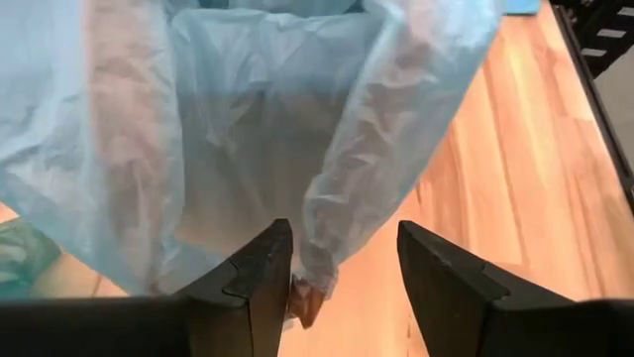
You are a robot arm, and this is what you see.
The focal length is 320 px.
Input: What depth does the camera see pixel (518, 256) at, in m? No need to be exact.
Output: 0.32
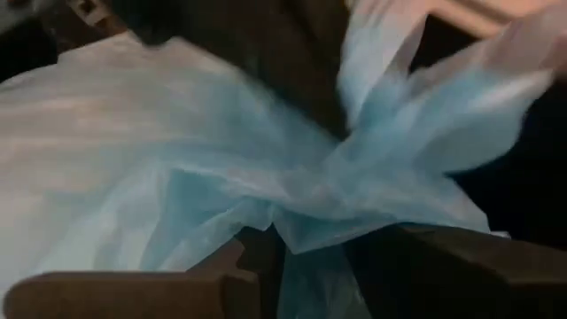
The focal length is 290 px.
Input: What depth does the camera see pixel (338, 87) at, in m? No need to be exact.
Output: 0.08
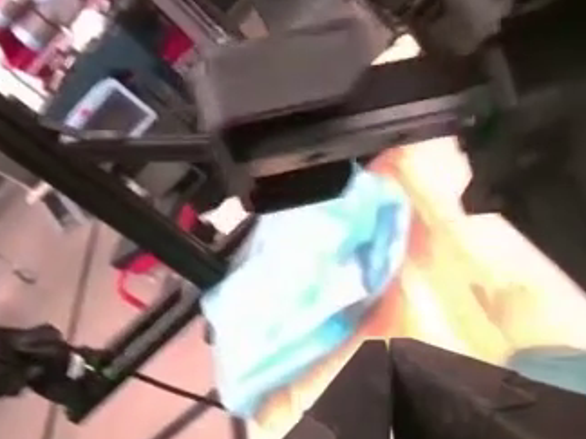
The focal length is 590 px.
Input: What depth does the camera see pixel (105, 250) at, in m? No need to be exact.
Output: 3.59
